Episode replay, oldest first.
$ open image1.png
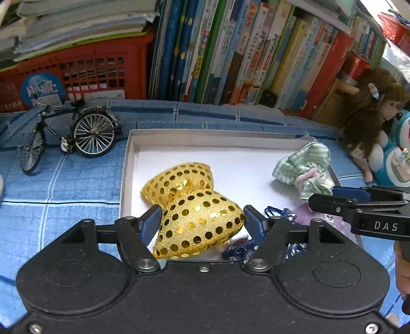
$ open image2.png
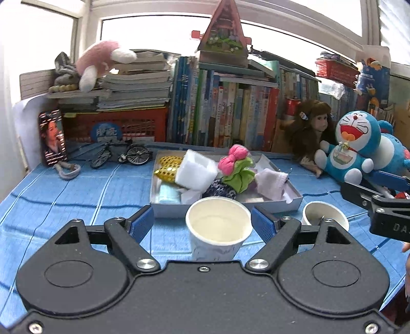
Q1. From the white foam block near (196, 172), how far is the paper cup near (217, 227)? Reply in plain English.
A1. 12.2 cm or so.

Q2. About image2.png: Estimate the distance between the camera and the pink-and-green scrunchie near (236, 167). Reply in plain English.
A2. It's about 35.2 cm away.

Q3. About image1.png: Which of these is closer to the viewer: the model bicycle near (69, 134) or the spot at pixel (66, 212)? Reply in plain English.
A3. That would be the spot at pixel (66, 212).

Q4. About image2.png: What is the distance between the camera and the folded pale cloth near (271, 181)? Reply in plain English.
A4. I'd say 37.3 cm.

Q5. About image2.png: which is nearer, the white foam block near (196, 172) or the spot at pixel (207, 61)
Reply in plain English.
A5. The white foam block near (196, 172), by the look of it.

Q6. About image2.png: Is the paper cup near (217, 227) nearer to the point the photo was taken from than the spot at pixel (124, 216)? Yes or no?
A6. yes

